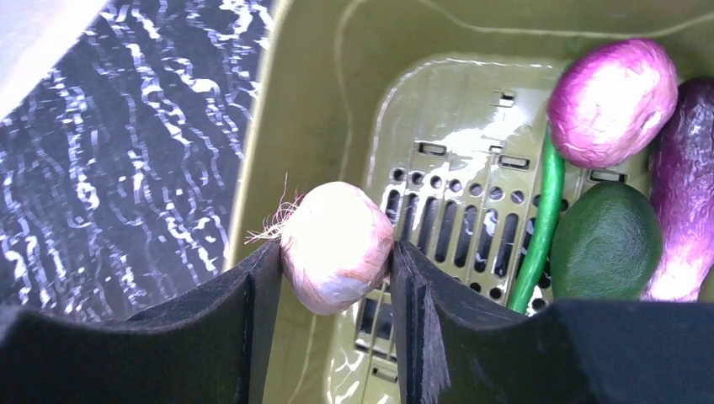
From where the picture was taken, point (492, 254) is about 28.4 centimetres away.
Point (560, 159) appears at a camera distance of 25.6 centimetres.
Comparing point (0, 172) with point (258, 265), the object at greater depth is point (0, 172).
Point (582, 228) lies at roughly 21.9 centimetres from the camera.
